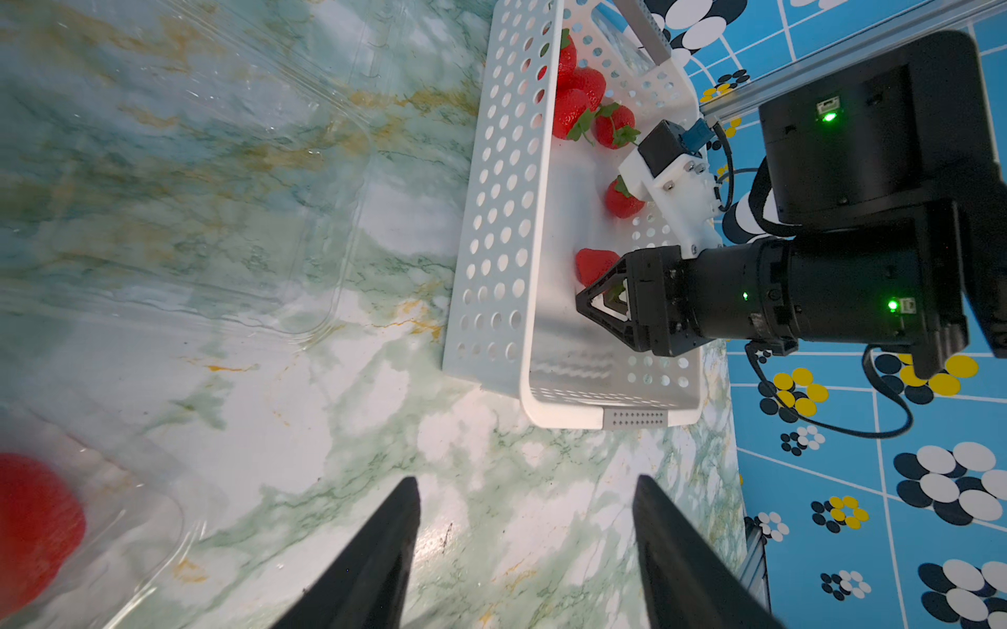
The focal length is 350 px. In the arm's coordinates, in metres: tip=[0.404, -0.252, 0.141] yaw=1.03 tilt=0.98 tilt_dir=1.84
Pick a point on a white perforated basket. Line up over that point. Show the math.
White perforated basket: pixel (522, 344)
Spot straight below the gripper: (348, 434)
Gap right in the image ~ 0.042 m
Gap up in the image ~ 0.041 m
Image right, in the arm's axes = (cos(yaw), sin(yaw)) = (cos(1.03), sin(1.03)) = (0.515, 0.857)
Image up, in the arm's axes = (-sin(yaw), cos(yaw)) = (-0.857, 0.515)
Move = gap right * image right + gap up * image up = 0.042 * (0.515, 0.857) + 0.041 * (-0.857, 0.515) = (-0.014, 0.057) m
Target = tip + move = (0.404, -0.252) + (-0.014, 0.057) = (0.390, -0.195) m
Length of the move = sqrt((-0.014)**2 + 0.057**2) = 0.059 m
Lined up to begin with (within 0.02 m)? 0.059 >= 0.02, so no
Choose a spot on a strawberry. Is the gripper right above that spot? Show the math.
Strawberry: pixel (620, 210)
Spot straight below the gripper: (348, 434)
Gap right in the image ~ 0.229 m
Gap up in the image ~ 0.170 m
Image right, in the arm's axes = (cos(yaw), sin(yaw)) = (cos(1.03), sin(1.03)) = (0.515, 0.857)
Image up, in the arm's axes = (-sin(yaw), cos(yaw)) = (-0.857, 0.515)
Move = gap right * image right + gap up * image up = 0.229 * (0.515, 0.857) + 0.170 * (-0.857, 0.515) = (-0.028, 0.284) m
Target = tip + move = (0.404, -0.252) + (-0.028, 0.284) = (0.376, 0.032) m
Length of the move = sqrt((-0.028)**2 + 0.284**2) = 0.285 m
Lined up (within 0.02 m)? 0.285 >= 0.02, so no
